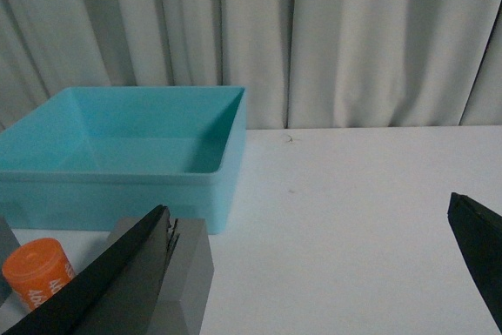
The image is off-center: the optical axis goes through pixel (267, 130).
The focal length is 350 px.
Where in 3D space is the orange cylinder, relative to the camera? Use the camera axes x right, y down, z forward and give the answer in millimetres.
(-202, 122, 301)
